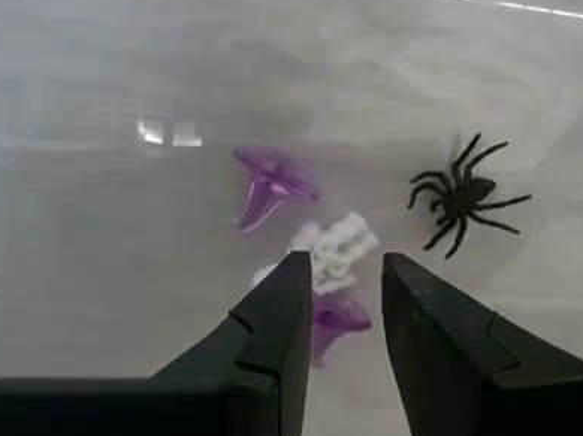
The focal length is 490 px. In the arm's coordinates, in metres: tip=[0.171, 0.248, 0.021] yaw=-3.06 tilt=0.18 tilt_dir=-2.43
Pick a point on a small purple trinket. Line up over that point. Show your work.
Small purple trinket: pixel (281, 182)
Going straight down, the gripper lands at: (338, 246)
Offset right in the image ~ -0.016 m
Offset up in the image ~ 0.017 m
Image right, in the arm's axes = (cos(yaw), sin(yaw)) = (cos(-3.06), sin(-3.06)) = (-0.997, -0.082)
Image up, in the arm's axes = (-sin(yaw), cos(yaw)) = (0.082, -0.997)
Move = offset right * image right + offset up * image up = -0.016 * (-0.997, -0.082) + 0.017 * (0.082, -0.997) = (0.017, -0.016) m
New position = tip + move = (0.171, 0.248) + (0.017, -0.016) = (0.188, 0.232) m
Length of the move = sqrt(0.017**2 + (-0.016)**2) = 0.023 m
Already lined up (within 0.02 m)? 0.023 >= 0.02, so no
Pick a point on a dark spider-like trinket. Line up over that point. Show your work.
Dark spider-like trinket: pixel (461, 193)
Going straight down, the gripper lands at: (338, 246)
Offset right in the image ~ 0.034 m
Offset up in the image ~ 0.013 m
Image right, in the arm's axes = (cos(yaw), sin(yaw)) = (cos(-3.06), sin(-3.06)) = (-0.997, -0.082)
Image up, in the arm's axes = (-sin(yaw), cos(yaw)) = (0.082, -0.997)
Move = offset right * image right + offset up * image up = 0.034 * (-0.997, -0.082) + 0.013 * (0.082, -0.997) = (-0.033, -0.016) m
New position = tip + move = (0.171, 0.248) + (-0.033, -0.016) = (0.138, 0.232) m
Length of the move = sqrt((-0.033)**2 + (-0.016)**2) = 0.037 m
Already lined up (within 0.02 m)? 0.037 >= 0.02, so no
